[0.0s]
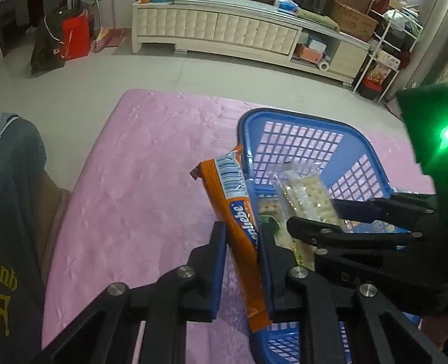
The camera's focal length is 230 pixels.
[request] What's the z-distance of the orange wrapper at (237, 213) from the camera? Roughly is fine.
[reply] About 112 mm
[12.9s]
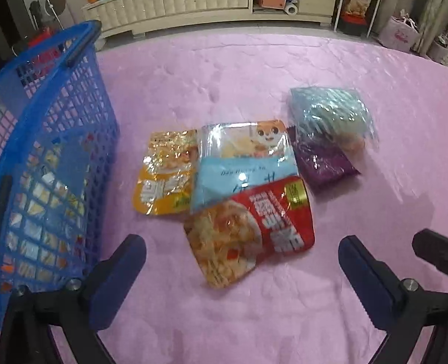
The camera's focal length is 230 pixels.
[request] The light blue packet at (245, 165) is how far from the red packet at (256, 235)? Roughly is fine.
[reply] About 53 mm
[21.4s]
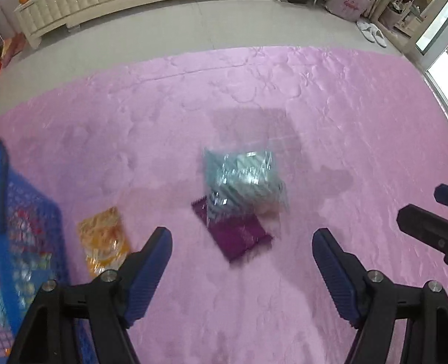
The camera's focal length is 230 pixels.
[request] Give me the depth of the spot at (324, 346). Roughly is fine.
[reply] About 191 mm
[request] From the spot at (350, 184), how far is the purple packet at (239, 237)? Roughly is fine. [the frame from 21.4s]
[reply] About 159 mm
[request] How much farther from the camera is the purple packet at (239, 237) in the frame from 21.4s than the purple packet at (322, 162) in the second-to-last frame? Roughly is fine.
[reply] 30 mm
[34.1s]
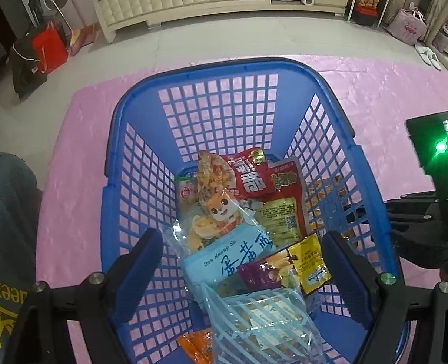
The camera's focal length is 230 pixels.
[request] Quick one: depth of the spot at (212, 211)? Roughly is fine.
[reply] About 195 mm
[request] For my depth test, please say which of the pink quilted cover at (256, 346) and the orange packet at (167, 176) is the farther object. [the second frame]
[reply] The orange packet
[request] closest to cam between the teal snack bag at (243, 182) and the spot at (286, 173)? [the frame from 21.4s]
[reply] The teal snack bag at (243, 182)
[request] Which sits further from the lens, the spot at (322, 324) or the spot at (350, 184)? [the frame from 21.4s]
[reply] The spot at (350, 184)
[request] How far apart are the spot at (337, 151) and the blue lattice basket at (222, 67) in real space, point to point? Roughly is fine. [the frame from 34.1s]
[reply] About 116 mm
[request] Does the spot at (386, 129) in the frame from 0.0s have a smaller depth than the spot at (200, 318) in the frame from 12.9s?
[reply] Nope
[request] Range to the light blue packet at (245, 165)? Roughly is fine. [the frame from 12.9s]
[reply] About 170 mm
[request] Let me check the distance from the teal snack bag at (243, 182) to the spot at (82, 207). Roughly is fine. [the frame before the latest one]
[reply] About 192 mm
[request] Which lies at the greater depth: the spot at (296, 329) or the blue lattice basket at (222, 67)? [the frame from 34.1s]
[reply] The blue lattice basket at (222, 67)
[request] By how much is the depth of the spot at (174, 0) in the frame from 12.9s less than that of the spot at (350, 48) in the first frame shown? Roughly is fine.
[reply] 195 mm
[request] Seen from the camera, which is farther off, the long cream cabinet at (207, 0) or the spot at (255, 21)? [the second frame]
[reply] The spot at (255, 21)
